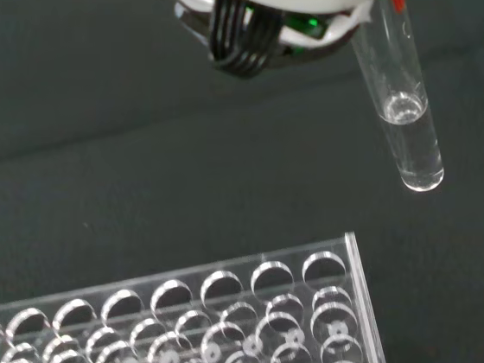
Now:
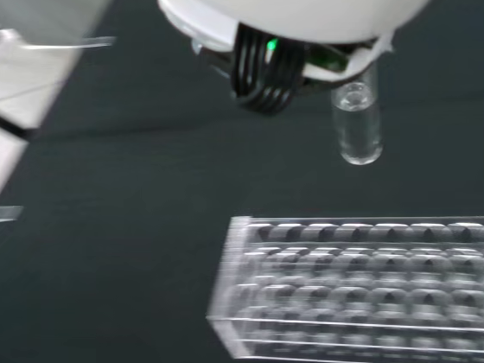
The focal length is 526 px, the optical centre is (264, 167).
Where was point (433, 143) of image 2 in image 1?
[190, 164]
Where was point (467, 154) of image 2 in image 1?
[227, 173]
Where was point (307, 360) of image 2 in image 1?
out of view
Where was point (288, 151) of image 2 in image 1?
[14, 203]
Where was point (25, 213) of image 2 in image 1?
out of view
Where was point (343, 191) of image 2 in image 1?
[77, 247]
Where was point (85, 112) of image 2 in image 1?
out of view
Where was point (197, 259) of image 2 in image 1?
out of view
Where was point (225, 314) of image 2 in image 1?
out of view
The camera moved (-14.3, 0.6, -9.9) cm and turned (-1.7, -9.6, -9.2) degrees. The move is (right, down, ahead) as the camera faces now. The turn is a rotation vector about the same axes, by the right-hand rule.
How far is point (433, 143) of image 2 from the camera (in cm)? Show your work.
Same point in image 1: (190, 164)
Lens distortion: small
Without the rotation = (190, 164) rotated by (1.7, 9.6, 9.2) degrees = (281, 144)
Disparity in x = 281 - 433 = -152 px
Pixels from centre = 281 - 264 = 17 px
Depth = (focal length * move right - pixels from centre * move ahead) / disparity = (526 * (-14.3) - 17 * (-9.9)) / (-152) = (-7521.8 - (-168.3)) / (-152) = -7353.5 / (-152) = 48.4 cm
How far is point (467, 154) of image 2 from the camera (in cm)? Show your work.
Same point in image 1: (227, 173)
Lens distortion: small
Without the rotation = (227, 173) rotated by (1.7, 9.6, 9.2) degrees = (316, 159)
Disparity in x = 316 - 467 = -151 px
Pixels from centre = 316 - 264 = 52 px
Depth = (focal length * move right - pixels from centre * move ahead) / disparity = (526 * (-14.3) - 52 * (-9.9)) / (-151) = (-7521.8 - (-514.8)) / (-151) = -7007 / (-151) = 46.4 cm
